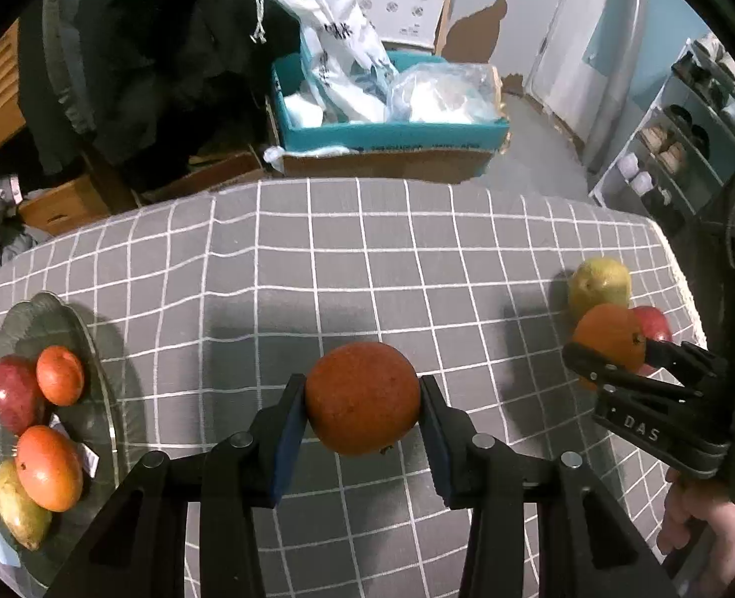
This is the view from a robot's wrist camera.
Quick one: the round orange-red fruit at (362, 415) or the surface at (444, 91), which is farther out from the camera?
the surface at (444, 91)
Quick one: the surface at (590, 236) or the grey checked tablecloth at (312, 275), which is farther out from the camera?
the surface at (590, 236)
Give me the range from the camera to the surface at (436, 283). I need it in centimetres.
23.3 centimetres
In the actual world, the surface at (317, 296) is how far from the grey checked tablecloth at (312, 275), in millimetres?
16 millimetres
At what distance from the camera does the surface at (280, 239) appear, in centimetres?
21.4 centimetres
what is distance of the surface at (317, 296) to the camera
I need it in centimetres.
20.5 centimetres
